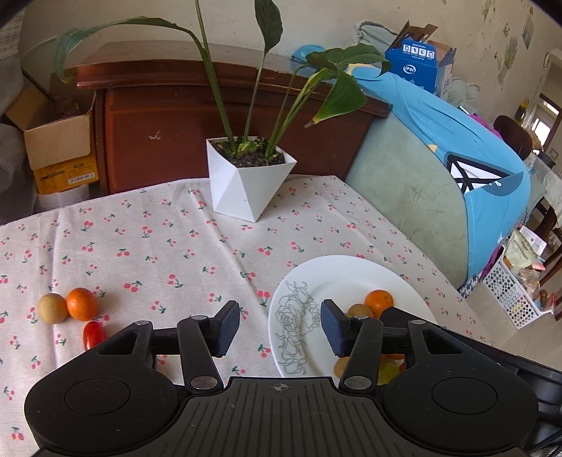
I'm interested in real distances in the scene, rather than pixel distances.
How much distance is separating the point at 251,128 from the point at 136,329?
32.1 centimetres

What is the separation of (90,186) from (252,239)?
1.153ft

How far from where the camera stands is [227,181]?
0.28 metres

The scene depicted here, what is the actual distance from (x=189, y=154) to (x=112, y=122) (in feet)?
0.38

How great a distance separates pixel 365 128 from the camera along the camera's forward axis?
1.475 feet

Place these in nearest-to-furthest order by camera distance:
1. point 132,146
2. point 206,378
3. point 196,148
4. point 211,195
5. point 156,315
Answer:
point 206,378 → point 156,315 → point 132,146 → point 196,148 → point 211,195

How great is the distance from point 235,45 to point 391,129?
47.3 cm

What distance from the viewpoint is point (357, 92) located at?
13.0 centimetres

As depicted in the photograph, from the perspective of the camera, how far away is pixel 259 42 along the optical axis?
571mm

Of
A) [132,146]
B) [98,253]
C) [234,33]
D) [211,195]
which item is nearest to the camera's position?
[98,253]

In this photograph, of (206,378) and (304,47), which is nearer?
(206,378)

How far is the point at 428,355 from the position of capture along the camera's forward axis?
6.5 centimetres

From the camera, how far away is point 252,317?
236 millimetres

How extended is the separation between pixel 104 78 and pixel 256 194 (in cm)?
22.4

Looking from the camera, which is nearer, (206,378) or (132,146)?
(206,378)

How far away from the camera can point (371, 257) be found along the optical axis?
0.35 metres

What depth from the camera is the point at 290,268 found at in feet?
0.97

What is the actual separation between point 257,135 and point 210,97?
0.329 feet

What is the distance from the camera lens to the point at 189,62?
0.706 feet

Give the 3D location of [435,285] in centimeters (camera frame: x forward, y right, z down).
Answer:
(33.8, 22.7, 6.3)

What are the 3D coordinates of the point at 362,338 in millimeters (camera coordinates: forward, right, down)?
(84, 28, 33)

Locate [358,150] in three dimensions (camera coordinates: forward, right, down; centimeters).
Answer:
(50.2, 15.7, -19.0)

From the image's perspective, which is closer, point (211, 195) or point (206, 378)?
point (206, 378)
